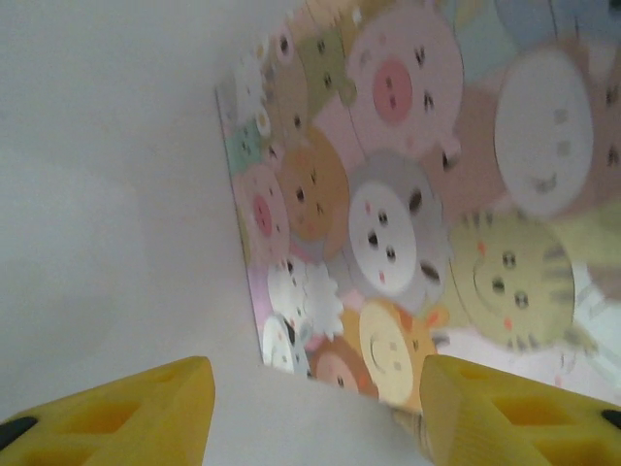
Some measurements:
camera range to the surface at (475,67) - 13.1 cm
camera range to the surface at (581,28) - 10.8 cm
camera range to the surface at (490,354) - 14.5 cm
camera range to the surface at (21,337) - 19.9 cm
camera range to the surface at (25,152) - 20.7 cm
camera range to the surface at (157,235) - 24.6 cm
